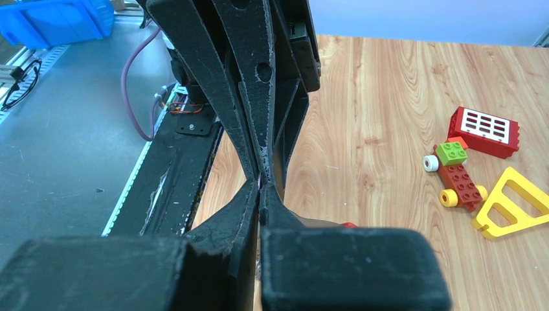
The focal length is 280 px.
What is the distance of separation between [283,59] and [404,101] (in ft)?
1.622

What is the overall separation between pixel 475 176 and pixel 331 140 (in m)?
0.247

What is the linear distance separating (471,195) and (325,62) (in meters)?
0.396

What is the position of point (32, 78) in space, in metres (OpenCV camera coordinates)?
(-0.567, -0.178, 0.652)

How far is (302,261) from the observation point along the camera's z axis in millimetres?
32

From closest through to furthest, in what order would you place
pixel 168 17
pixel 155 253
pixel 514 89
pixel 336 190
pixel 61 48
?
pixel 155 253 < pixel 168 17 < pixel 336 190 < pixel 514 89 < pixel 61 48

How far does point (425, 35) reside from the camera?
70.3 cm

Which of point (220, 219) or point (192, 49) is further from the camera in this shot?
point (192, 49)

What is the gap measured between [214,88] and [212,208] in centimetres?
34.9

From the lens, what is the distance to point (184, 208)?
45.8 cm

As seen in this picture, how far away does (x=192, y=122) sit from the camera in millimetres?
551

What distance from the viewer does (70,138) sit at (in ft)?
1.799

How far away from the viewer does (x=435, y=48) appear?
65.2 centimetres

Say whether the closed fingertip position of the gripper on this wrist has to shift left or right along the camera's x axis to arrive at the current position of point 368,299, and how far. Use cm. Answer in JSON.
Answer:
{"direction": "right", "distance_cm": 1.6}

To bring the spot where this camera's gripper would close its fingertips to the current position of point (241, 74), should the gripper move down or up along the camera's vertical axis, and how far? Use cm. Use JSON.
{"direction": "up", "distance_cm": 5.5}

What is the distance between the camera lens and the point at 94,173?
500mm

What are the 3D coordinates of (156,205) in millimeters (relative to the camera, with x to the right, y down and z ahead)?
(-191, 85, 462)

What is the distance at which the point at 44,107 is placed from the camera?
1.970ft

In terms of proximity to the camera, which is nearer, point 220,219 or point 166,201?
point 220,219

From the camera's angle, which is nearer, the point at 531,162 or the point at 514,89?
the point at 531,162

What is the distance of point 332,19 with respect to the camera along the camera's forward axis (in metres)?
0.708

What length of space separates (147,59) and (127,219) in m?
0.410

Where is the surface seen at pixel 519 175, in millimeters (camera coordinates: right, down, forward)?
(400, 35, 443)

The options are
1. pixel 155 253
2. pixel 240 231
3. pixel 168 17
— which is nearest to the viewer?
pixel 155 253

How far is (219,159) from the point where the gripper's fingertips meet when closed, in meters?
0.370

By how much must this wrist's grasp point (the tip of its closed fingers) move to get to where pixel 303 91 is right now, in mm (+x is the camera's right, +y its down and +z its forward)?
(26, -58, 29)

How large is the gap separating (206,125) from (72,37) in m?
0.489
